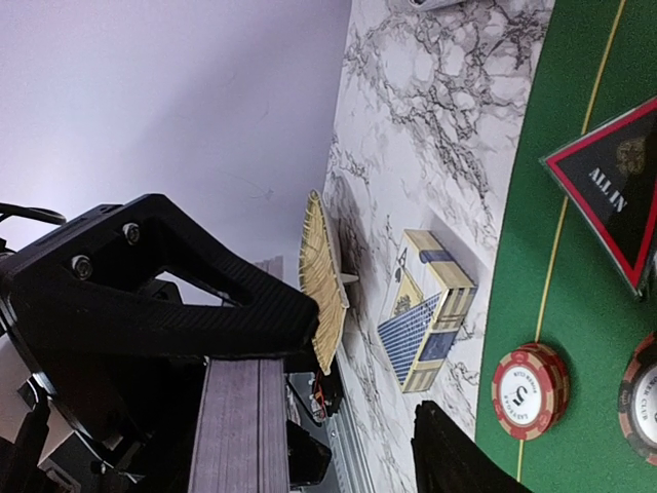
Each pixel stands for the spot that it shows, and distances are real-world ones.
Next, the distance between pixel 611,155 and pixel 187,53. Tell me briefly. 51.6 centimeters
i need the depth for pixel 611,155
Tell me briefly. I'd say 8.6 centimeters.
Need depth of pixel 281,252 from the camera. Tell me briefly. It's about 66.0 centimeters away.
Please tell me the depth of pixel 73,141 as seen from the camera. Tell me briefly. Maybe 46.5 centimeters.
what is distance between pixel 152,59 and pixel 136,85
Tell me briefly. 4.8 centimeters or so.
